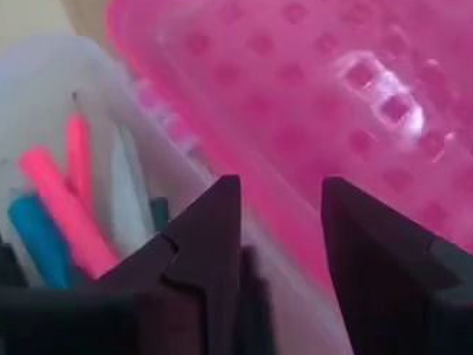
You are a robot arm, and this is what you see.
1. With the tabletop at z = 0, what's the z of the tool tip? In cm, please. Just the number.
5.7
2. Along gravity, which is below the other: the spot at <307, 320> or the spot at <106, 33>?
spot at <106, 33>
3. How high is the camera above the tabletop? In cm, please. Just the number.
16.6
